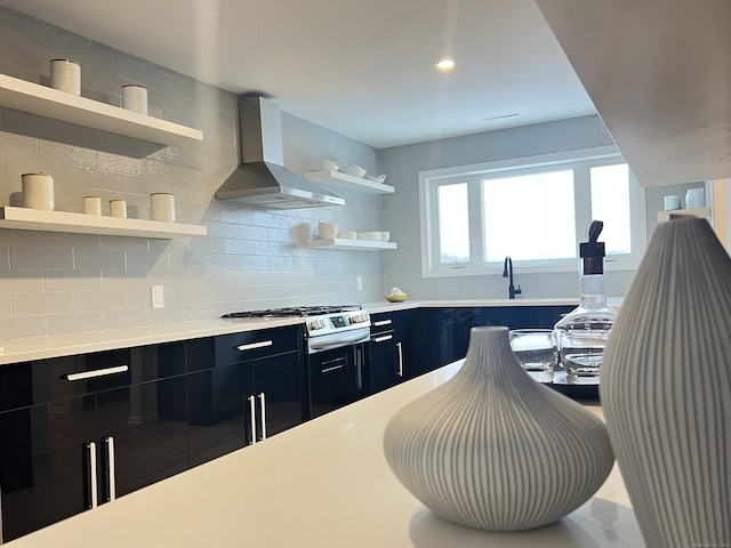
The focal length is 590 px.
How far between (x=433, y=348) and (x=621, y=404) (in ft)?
14.5

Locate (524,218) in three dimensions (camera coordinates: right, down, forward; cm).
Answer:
(142, -50, 526)

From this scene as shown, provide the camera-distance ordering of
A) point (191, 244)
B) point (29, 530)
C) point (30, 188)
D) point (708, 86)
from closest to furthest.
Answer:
point (708, 86) → point (29, 530) → point (30, 188) → point (191, 244)

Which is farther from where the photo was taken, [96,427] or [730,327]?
[96,427]

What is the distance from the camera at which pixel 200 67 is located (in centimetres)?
344

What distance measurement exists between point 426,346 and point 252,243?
5.58ft

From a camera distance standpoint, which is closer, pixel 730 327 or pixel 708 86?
pixel 730 327

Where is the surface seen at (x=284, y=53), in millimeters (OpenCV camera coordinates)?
(-451, -1237, 3293)

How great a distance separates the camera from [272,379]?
3188 mm

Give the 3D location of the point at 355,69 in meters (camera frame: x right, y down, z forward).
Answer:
(-0.06, -1.25, 3.58)

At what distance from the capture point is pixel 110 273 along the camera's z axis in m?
3.00

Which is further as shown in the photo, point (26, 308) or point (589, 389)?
point (26, 308)

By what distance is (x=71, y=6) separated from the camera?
8.64ft

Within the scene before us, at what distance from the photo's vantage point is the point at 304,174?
14.9 ft

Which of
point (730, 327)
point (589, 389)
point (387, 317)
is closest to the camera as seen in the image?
point (730, 327)

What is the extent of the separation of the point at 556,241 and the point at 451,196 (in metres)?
1.06

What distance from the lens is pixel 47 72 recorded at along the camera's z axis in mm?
2740

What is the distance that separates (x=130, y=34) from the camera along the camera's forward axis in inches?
116

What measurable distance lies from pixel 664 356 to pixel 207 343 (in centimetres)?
254

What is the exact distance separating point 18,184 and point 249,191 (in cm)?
134

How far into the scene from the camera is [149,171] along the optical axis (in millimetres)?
3262

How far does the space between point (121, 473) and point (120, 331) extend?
71 centimetres

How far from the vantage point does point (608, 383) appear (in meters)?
0.47
